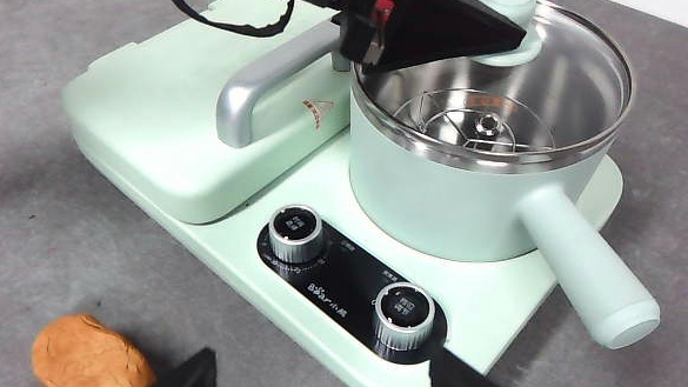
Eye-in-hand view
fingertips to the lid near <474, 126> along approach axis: 252 millimetres
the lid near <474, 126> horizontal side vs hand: right
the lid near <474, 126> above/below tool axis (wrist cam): 13 millimetres up
